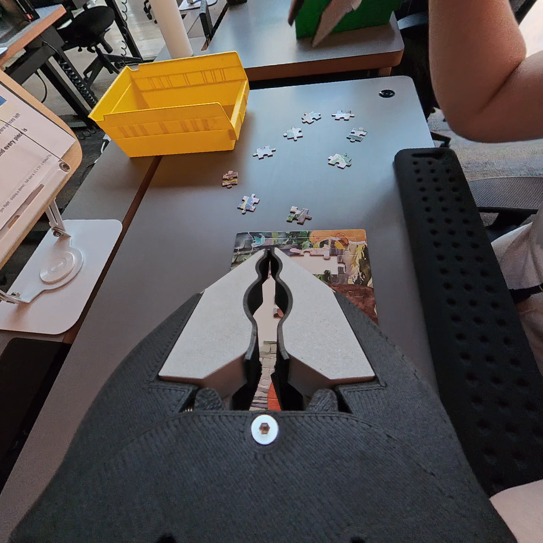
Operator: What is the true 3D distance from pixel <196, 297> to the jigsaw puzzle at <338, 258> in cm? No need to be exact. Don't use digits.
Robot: twenty-nine centimetres
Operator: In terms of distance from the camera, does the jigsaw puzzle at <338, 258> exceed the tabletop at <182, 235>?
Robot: nope
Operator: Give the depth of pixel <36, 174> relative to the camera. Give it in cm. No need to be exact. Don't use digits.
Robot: thirty centimetres
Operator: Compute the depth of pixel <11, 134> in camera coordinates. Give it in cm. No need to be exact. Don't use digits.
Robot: twenty-nine centimetres
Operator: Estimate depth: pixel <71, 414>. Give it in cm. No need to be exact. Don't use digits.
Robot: thirty centimetres
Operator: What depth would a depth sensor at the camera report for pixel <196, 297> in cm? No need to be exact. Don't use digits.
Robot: nine centimetres
